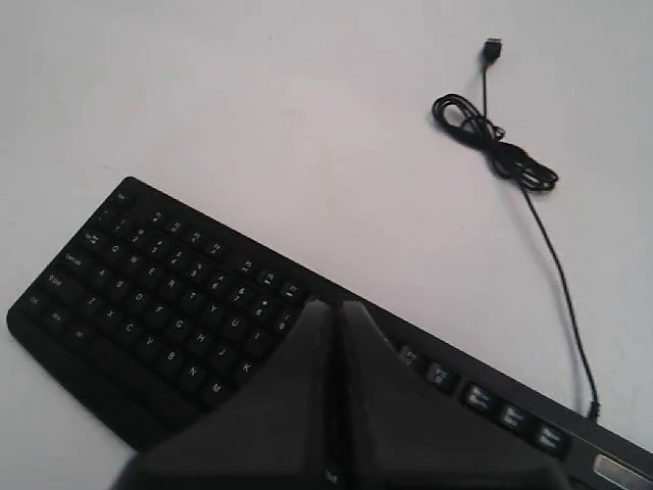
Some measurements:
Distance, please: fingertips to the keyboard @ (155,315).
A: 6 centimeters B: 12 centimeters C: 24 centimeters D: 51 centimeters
C
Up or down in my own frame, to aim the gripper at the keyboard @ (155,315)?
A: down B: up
A
